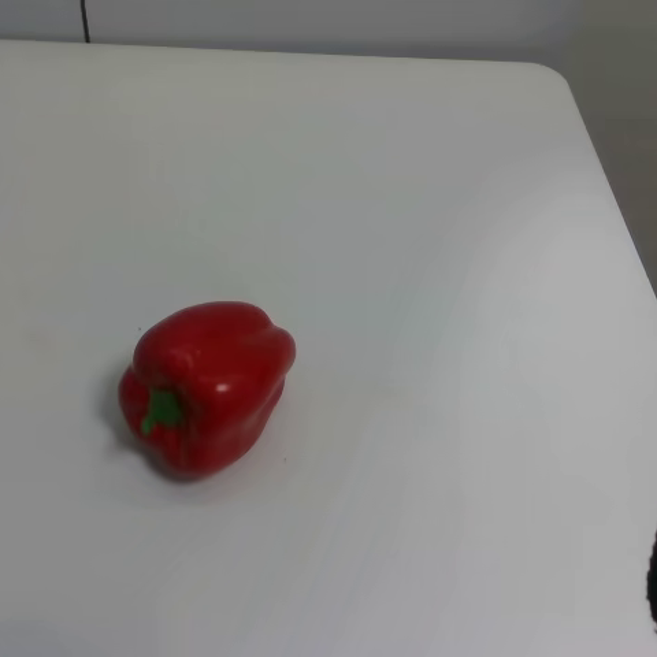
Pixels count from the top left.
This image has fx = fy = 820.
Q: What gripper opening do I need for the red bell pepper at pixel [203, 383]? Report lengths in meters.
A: 0.072
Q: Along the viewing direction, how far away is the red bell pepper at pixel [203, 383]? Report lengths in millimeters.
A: 367
